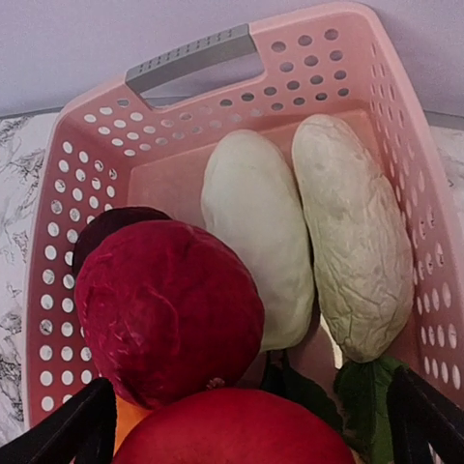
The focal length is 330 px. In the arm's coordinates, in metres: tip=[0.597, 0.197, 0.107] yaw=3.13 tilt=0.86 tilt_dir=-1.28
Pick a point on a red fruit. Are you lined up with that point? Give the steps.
Red fruit: pixel (169, 304)
Going straight down, the gripper lands at: (249, 398)
Gap right in the image ~ -0.016 m
Gap up in the image ~ 0.028 m
Image right, in the arm's axes = (cos(yaw), sin(yaw)) = (cos(3.13), sin(3.13)) = (-1.000, 0.012)
Image up, in the arm's axes = (-sin(yaw), cos(yaw)) = (-0.012, -1.000)
Move = gap right * image right + gap up * image up = -0.016 * (-1.000, 0.012) + 0.028 * (-0.012, -1.000) = (0.016, -0.028) m
New position = tip + move = (0.597, 0.197) + (0.016, -0.028) = (0.613, 0.169) m
Distance to move = sqrt(0.016**2 + (-0.028)**2) = 0.032 m
Lined up (within 0.02 m)? 0.032 >= 0.02, so no
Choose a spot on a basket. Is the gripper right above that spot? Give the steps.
Basket: pixel (122, 152)
Going straight down, the gripper lands at: (249, 398)
Gap right in the image ~ -0.122 m
Gap up in the image ~ 0.156 m
Image right, in the arm's axes = (cos(yaw), sin(yaw)) = (cos(3.13), sin(3.13)) = (-1.000, 0.012)
Image up, in the arm's axes = (-sin(yaw), cos(yaw)) = (-0.012, -1.000)
Move = gap right * image right + gap up * image up = -0.122 * (-1.000, 0.012) + 0.156 * (-0.012, -1.000) = (0.120, -0.157) m
New position = tip + move = (0.597, 0.197) + (0.120, -0.157) = (0.717, 0.040) m
Distance to move = sqrt(0.120**2 + (-0.157)**2) = 0.198 m
Lined up (within 0.02 m)? 0.198 >= 0.02, so no
